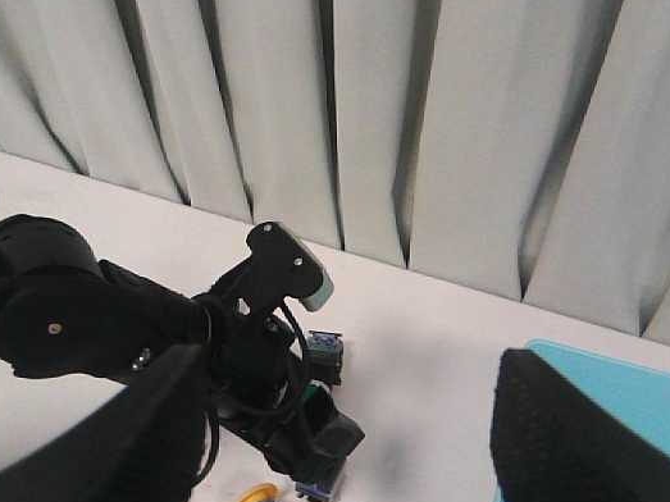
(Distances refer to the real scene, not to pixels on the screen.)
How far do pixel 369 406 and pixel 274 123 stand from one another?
286 millimetres

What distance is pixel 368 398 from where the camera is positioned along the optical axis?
22.70 inches

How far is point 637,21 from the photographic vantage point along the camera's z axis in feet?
1.38

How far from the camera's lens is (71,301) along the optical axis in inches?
11.35

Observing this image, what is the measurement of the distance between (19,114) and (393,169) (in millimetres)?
497

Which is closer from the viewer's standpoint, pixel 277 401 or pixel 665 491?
pixel 665 491

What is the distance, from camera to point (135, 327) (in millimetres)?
312

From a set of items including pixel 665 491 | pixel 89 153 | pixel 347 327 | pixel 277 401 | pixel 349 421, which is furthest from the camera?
pixel 89 153

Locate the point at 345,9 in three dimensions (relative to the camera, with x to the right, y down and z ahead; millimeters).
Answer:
(8, -192, 501)

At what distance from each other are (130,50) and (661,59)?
1.682ft

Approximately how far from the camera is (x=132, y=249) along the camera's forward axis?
702 mm

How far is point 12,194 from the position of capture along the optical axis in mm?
762

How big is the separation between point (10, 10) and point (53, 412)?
1.440 ft

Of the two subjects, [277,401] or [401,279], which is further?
[401,279]

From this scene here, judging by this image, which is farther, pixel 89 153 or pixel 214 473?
pixel 89 153

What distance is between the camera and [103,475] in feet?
0.24

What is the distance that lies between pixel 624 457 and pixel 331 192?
0.60m

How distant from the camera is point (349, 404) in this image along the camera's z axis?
1.880ft

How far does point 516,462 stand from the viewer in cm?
10.4

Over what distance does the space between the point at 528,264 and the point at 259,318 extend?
0.37 meters

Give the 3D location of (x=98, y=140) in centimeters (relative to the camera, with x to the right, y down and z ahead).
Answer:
(-28.8, -13.5, 77.7)

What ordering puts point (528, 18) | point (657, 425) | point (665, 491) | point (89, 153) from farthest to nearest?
point (89, 153), point (657, 425), point (528, 18), point (665, 491)

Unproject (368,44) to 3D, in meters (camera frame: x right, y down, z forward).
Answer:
(0.027, -0.169, 0.513)
